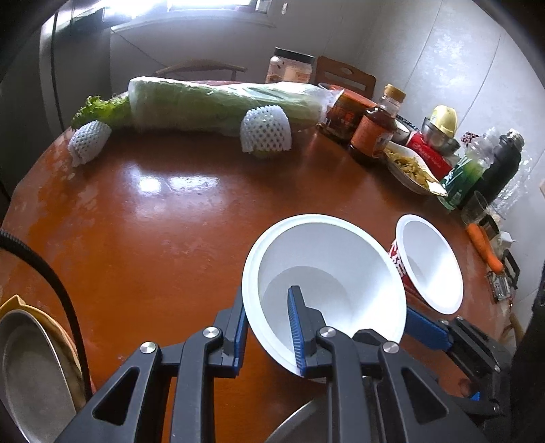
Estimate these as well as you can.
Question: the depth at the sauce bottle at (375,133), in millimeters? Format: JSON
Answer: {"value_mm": 271}

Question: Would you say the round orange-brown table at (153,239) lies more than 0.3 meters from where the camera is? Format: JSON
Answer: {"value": false}

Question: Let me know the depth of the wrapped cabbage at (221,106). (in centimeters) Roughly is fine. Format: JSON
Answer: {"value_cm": 22}

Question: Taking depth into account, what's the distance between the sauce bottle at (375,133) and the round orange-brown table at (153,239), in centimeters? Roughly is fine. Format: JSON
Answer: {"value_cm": 33}

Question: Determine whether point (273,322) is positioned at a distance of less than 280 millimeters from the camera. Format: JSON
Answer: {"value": true}

